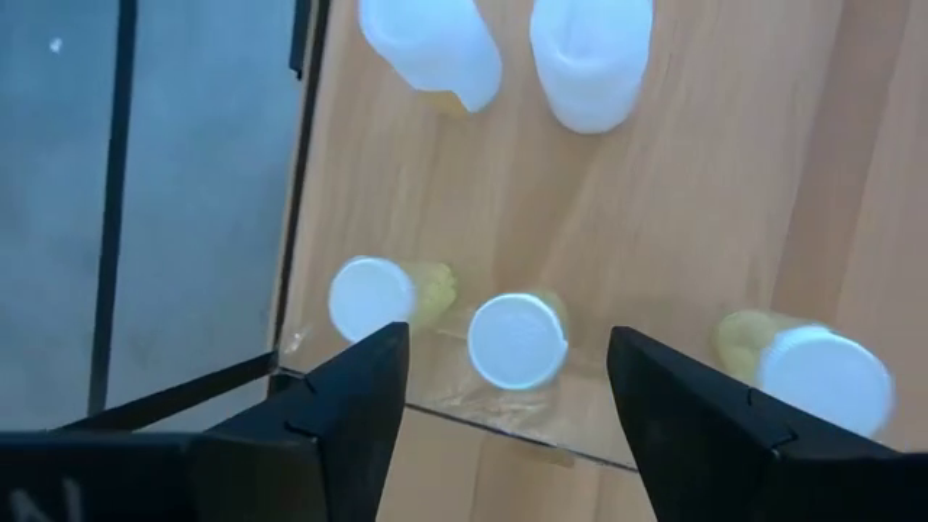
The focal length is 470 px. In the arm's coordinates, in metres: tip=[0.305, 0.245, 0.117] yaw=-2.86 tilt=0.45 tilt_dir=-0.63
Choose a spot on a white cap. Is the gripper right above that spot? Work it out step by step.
White cap: at (516, 342)
Spot straight below the gripper: (526, 335)
Offset right in the image ≈ -0.003 m
Offset up in the image ≈ -0.002 m
Image right, in the arm's axes = (cos(yaw), sin(yaw)) = (cos(-2.86), sin(-2.86)) = (-0.961, -0.278)
Image up, in the arm's axes = (-sin(yaw), cos(yaw)) = (0.278, -0.961)
Move = offset right × image right + offset up × image up = -0.003 × (-0.961, -0.278) + (-0.002) × (0.278, -0.961) = (0.002, 0.003) m
New position = tip + move = (0.305, 0.245) + (0.002, 0.003) = (0.307, 0.248) m
Length of the move = √(0.002² + 0.003²) = 0.004 m
Lined up (within 0.02 m)? 0.004 < 0.02, so yes
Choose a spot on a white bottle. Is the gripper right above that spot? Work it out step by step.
White bottle: at (590, 34)
Spot straight below the gripper: (526, 335)
Offset right in the image ≈ 0.018 m
Offset up in the image ≈ 0.079 m
Image right, in the arm's axes = (cos(yaw), sin(yaw)) = (cos(-2.86), sin(-2.86)) = (-0.961, -0.278)
Image up, in the arm's axes = (-sin(yaw), cos(yaw)) = (0.278, -0.961)
Move = offset right × image right + offset up × image up = 0.018 × (-0.961, -0.278) + 0.079 × (0.278, -0.961) = (0.005, -0.081) m
New position = tip + move = (0.305, 0.245) + (0.005, -0.081) = (0.310, 0.164) m
Length of the move = √(0.005² + (-0.081)²) = 0.081 m
Lined up (within 0.02 m)? 0.081 ≥ 0.02, so no
